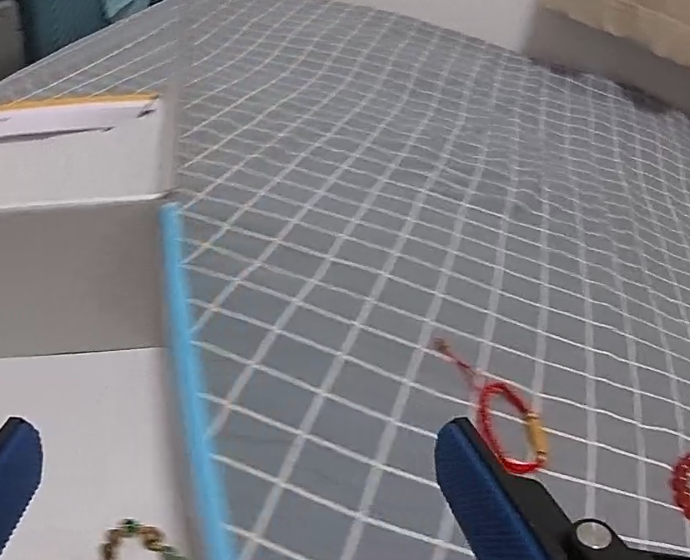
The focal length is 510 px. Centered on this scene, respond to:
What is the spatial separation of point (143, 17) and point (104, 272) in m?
0.901

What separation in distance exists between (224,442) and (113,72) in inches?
27.65

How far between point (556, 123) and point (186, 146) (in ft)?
2.092

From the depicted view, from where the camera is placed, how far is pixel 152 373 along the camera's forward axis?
0.310 metres

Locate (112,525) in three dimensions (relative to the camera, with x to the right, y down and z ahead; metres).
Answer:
(-0.119, 0.133, 0.230)

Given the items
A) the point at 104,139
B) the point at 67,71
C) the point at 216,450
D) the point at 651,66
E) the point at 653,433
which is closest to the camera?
the point at 216,450

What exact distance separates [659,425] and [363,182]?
1.318 ft

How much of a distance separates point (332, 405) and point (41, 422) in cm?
18.5

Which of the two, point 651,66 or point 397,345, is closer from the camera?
point 397,345

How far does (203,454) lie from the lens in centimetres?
16.0

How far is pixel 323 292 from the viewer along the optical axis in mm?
414

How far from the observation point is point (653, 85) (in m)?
0.961

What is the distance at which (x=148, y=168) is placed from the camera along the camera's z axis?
45.9cm

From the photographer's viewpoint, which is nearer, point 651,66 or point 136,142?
point 136,142

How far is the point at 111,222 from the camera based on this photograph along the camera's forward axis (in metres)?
0.253

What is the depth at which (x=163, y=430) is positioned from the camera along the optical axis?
0.926ft

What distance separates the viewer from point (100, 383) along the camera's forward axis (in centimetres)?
29.5

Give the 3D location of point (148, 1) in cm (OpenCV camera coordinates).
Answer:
(-44.0, -67.4, 103.0)

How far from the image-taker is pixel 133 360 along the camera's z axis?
31.3 cm

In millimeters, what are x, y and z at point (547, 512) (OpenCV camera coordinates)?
(38, 40, 81)

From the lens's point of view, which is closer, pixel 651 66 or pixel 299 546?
pixel 299 546

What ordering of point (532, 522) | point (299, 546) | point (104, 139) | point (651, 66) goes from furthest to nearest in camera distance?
1. point (651, 66)
2. point (104, 139)
3. point (299, 546)
4. point (532, 522)

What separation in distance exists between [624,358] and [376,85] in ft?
1.974
